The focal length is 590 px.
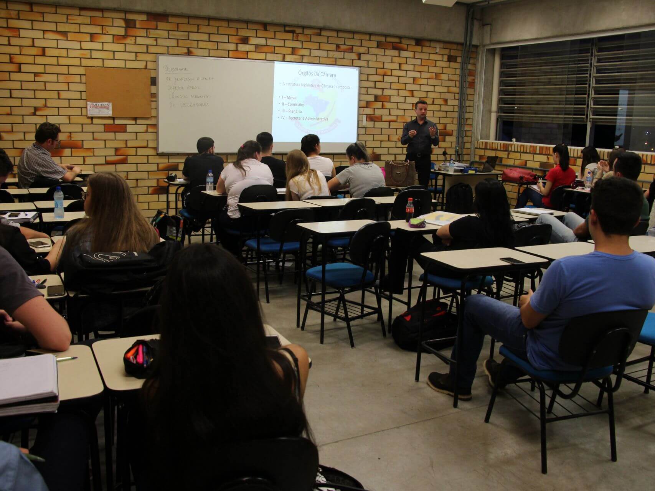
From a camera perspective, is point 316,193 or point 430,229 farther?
point 316,193

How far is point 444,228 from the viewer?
3.60 metres

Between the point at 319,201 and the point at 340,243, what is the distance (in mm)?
641

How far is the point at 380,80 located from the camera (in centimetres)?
894

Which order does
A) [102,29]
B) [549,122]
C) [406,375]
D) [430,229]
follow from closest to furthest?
[406,375] < [430,229] < [102,29] < [549,122]

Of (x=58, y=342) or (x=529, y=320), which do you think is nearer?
(x=58, y=342)

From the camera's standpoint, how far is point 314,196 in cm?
539

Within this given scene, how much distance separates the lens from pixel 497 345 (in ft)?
12.7

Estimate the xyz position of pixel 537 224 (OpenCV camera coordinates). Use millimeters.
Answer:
(1379, -137, 3891)

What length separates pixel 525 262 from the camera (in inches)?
118

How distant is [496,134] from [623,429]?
775 cm

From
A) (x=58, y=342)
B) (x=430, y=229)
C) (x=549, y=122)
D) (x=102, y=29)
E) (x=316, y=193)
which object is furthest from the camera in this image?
(x=549, y=122)

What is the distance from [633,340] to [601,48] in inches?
280

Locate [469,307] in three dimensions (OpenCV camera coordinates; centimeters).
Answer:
(68, 30, 285)

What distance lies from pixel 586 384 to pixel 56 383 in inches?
111

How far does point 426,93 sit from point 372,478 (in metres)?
7.93

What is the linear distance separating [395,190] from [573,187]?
1987mm

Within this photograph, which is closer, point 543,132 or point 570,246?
point 570,246

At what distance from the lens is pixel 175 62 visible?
7362mm

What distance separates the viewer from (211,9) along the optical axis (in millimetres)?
7470

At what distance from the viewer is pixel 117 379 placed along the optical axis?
1.60m

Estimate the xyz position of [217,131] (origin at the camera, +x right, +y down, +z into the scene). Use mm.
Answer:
(-1462, -1520, 7791)

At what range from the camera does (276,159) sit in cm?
631
